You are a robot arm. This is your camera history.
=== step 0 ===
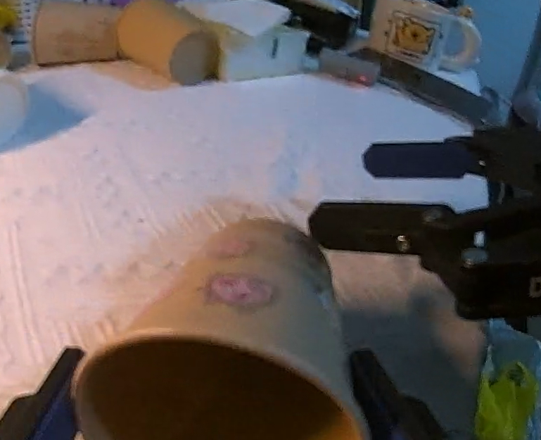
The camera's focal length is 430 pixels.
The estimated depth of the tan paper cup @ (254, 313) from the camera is 87 mm.
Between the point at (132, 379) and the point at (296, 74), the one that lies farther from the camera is the point at (296, 74).
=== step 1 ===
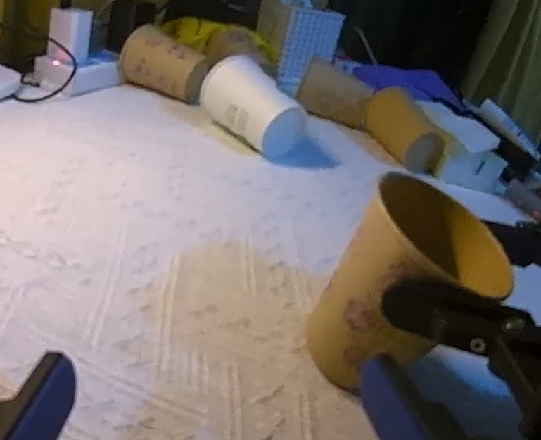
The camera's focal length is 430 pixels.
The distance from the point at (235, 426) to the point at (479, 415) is 136 mm.
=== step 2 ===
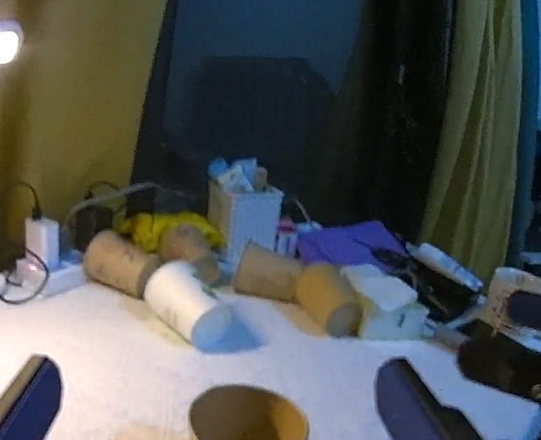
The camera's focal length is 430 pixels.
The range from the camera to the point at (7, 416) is 75 mm.
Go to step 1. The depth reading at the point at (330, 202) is 342 mm.
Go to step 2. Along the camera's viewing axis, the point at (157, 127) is 685 mm out.
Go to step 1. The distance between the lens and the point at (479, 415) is 197 mm.
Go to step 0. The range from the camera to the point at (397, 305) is 200 mm.
